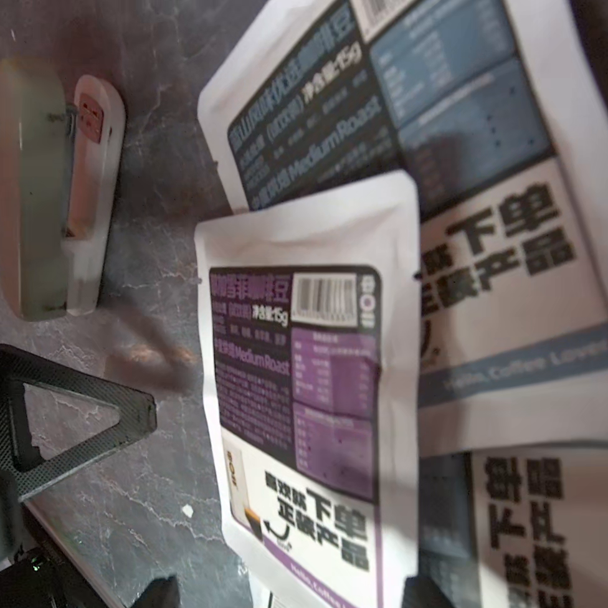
Operator: Is the stapler located at (42, 192) right of the claw? Reply YES or NO.
Robot: NO.
Operator: Is the purple pouch located at (301, 385) offset from the gripper's forward axis by at most 1 centimeter? Reply YES or NO.
Robot: NO.
Operator: From where the camera sits, is the stapler located at (42, 192) farther or closer than the purple pouch located at (301, 385)?
Robot: farther
Operator: Given the purple pouch located at (301, 385), is the stapler located at (42, 192) down or up from it in the picture?
Robot: up
